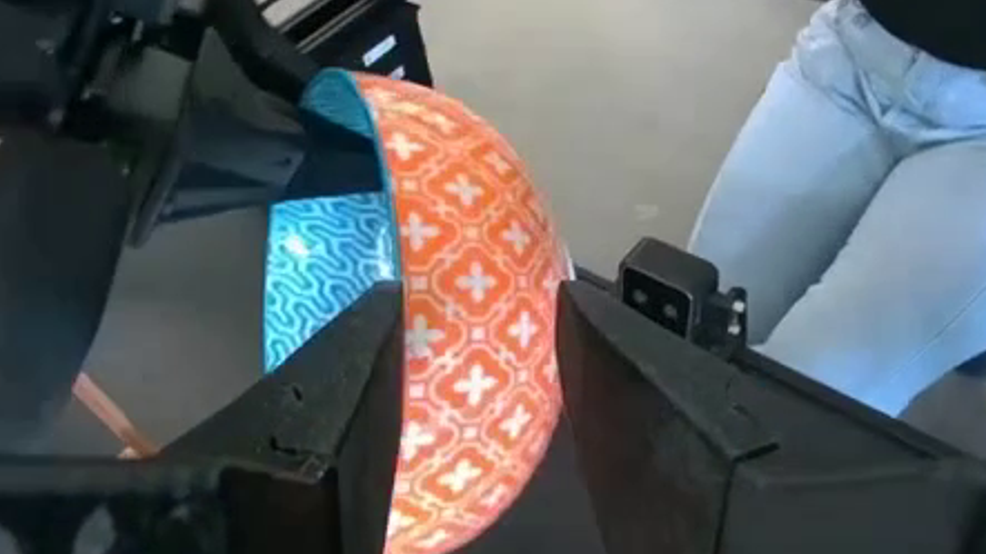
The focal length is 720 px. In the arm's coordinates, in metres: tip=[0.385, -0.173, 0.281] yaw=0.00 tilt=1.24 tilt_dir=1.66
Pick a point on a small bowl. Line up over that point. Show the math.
Small bowl: at (450, 234)
Spot straight below the gripper: (520, 439)
Gap right in the image: about -0.005 m
Gap up in the image: about 0.024 m
Image right, in the arm's axes = (cos(yaw), sin(yaw)) = (cos(0.00), sin(0.00)) = (1.000, 0.000)
Image up, in the arm's axes = (-sin(yaw), cos(yaw)) = (0.000, 1.000)
Move = gap right * image right + gap up * image up = -0.005 * (1.000, 0.000) + 0.024 * (0.000, 1.000) = (-0.005, 0.024) m
Goal = tip + move = (0.385, -0.173) + (-0.005, 0.024) = (0.380, -0.149) m
Length of the move = sqrt((-0.005)^2 + 0.024^2) = 0.025 m
Lined up before the move (within 0.02 m)? 0.025 >= 0.02, so no
